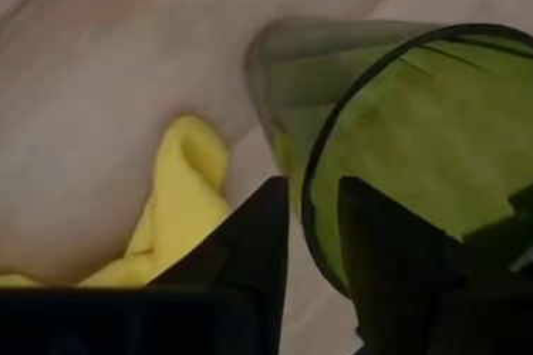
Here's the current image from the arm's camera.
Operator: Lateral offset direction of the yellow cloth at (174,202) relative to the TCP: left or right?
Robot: left
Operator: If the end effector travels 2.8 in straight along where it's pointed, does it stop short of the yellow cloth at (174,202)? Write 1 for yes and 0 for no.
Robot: 1
